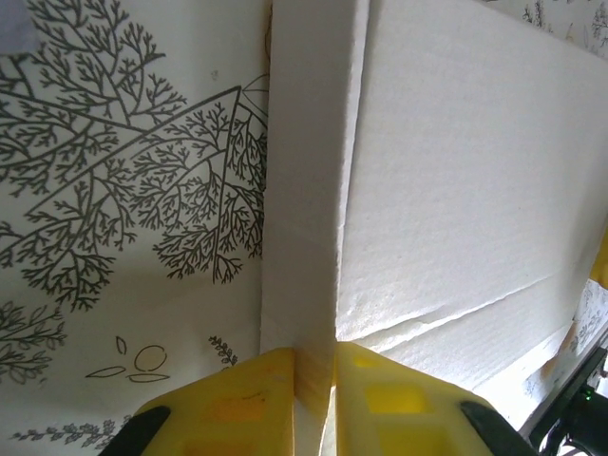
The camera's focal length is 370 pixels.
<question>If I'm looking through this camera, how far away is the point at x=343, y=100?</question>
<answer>Around 2.8 inches</answer>
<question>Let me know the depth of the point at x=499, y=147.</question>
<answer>Around 4.4 inches</answer>
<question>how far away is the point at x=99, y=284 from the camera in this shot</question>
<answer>Around 3.0 inches</answer>
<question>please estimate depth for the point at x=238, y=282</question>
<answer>Around 3.9 inches</answer>
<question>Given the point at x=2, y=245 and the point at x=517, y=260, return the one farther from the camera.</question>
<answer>The point at x=517, y=260</answer>
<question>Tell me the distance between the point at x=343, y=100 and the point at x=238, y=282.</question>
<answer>Around 2.1 inches</answer>
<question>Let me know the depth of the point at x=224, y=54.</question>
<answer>Around 3.2 inches</answer>
